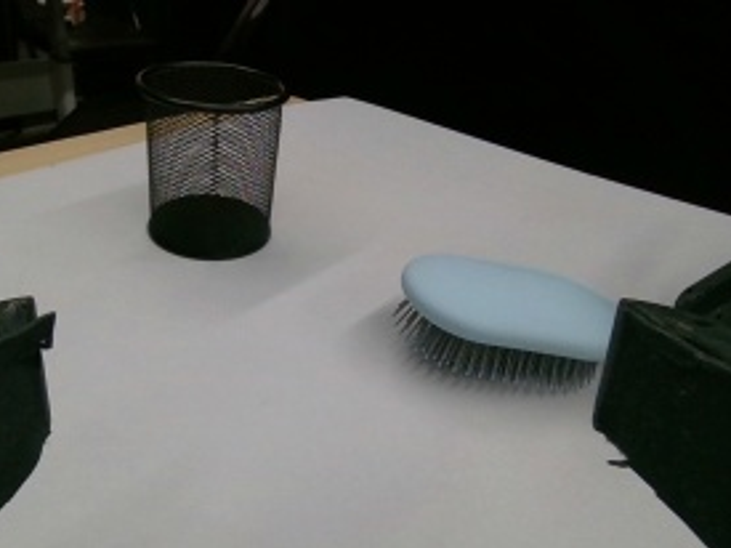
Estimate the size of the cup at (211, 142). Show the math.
Real size ≈ 12.7 cm
Edges: (211, 62), (211, 259)
Size in pixels = 259 - 62 = 197 px
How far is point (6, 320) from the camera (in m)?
0.079
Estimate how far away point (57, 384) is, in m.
0.264
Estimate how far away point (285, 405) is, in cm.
26.9
